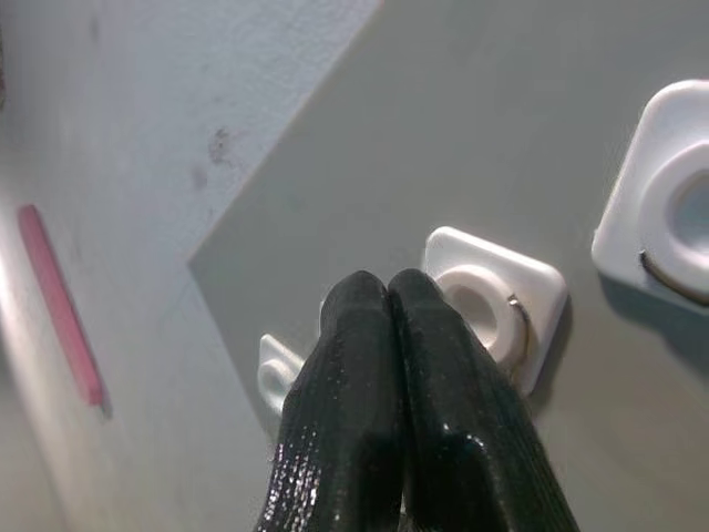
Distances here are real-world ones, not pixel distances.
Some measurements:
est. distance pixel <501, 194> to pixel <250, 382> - 18.6 centimeters
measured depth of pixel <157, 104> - 26.2 centimeters
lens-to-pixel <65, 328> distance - 56.8 centimeters
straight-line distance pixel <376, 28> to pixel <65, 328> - 58.7 centimeters
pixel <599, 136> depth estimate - 9.6 centimeters
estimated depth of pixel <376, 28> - 13.6 centimeters
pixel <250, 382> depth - 25.1 centimeters
